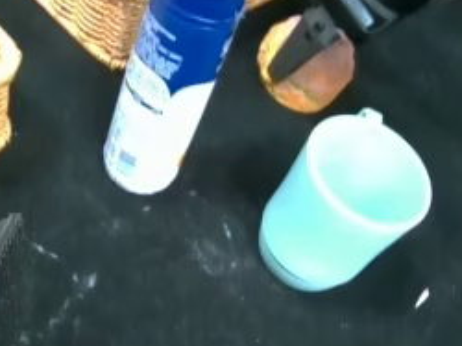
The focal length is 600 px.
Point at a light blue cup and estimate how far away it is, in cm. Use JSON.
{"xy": [344, 235], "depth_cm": 33.7}
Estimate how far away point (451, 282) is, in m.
0.443
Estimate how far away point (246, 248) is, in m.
0.402
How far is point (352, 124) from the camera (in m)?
0.353
